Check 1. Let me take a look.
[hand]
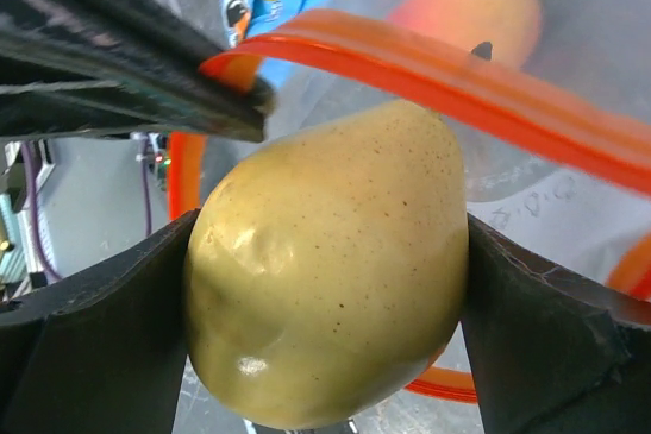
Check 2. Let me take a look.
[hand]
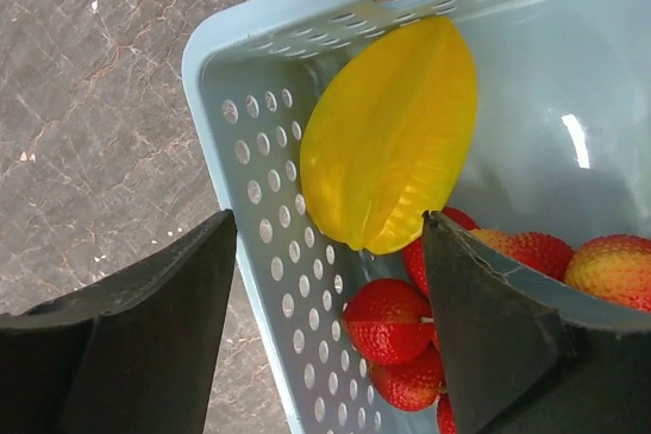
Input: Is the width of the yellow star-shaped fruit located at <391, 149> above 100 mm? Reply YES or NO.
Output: NO
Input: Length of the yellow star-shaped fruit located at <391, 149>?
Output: ~94 mm
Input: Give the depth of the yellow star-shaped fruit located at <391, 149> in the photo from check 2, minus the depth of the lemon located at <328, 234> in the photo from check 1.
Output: 73 mm
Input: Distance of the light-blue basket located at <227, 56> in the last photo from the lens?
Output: ~151 mm
